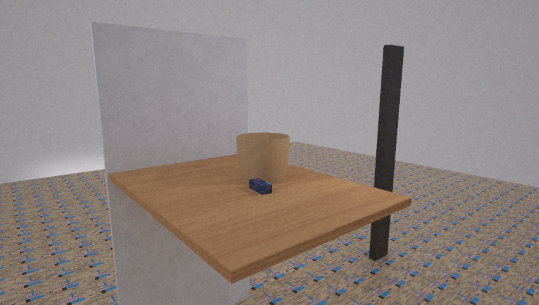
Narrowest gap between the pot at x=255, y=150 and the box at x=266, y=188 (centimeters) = 2.3
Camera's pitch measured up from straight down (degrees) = 79
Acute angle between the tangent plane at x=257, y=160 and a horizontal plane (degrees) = 84
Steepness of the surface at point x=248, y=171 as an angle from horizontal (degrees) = 83
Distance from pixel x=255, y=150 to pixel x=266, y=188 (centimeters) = 15.6
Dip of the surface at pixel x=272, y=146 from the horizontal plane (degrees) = 87
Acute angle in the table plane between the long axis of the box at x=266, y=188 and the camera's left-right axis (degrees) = 57
